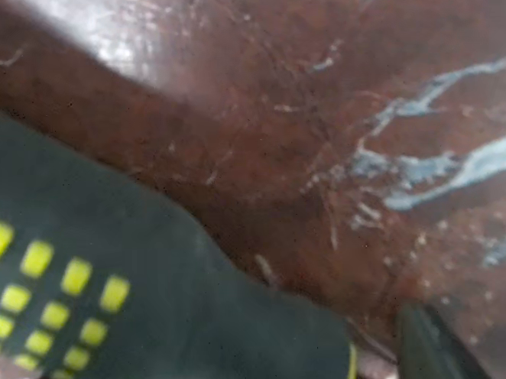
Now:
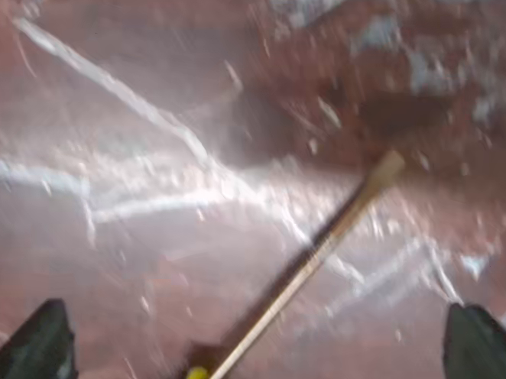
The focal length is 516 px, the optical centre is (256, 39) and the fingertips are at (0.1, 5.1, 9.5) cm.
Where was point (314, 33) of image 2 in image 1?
[426, 226]
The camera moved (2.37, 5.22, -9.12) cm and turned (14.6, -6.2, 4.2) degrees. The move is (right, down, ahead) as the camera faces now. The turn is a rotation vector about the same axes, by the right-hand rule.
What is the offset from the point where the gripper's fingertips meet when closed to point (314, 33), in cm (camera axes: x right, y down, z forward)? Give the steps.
In image 1: (426, 226)
Lens distortion: small
Corrected for the turn = (426, 226) rotated by (-14.6, 6.2, -4.2) degrees = (542, 390)
Disparity in y = 390 - 33 = 357 px
Pixels from centre = 390 - 39 = 351 px
Depth = (focal length · move down - pixels from centre · move ahead) / disparity = (516 · 5.22 - 351 · (-9.12)) / 357 = (2693.52 - (-3201.12)) / 357 = 5894.64 / 357 = 16.5 cm
Right of the camera = (x - centre x) · depth / focal length = (314 - 256) · 16.5 / 516 = 1.9 cm
Down from the camera = (y - centre y) · depth / focal length = (33 - 39) · 16.5 / 516 = -0.2 cm
From the fingertips = (right, down, depth) - fingertips = (1.9, -0.2, 16.5) - (0.1, 5.1, 9.5) = (1.8, -5.3, 7.0) cm
Would closing now pinch that exact spot? no
